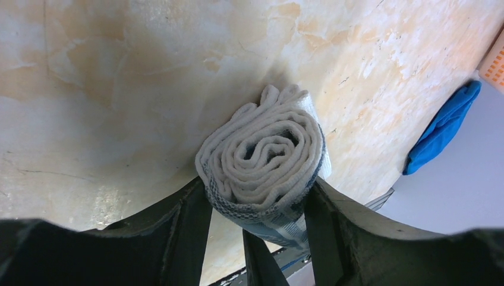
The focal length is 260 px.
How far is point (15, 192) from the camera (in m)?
0.088
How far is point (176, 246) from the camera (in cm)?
8.1
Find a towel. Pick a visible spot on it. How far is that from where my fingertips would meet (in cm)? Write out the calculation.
Where the fingertips would meet: pixel (256, 176), depth ≈ 14.9 cm
Towel: pixel (440, 132), depth ≈ 53.5 cm
Forward = object depth − fingertip depth = 53.5 − 14.9 = 38.6 cm
Right of the fingertips ≈ 38.7 cm
Down from the fingertips ≈ -4.1 cm
Straight-line distance = √(forward² + right² + down²) = √(38.6² + 38.7² + (-4.1)²) = 54.8 cm
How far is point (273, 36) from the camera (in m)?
0.120
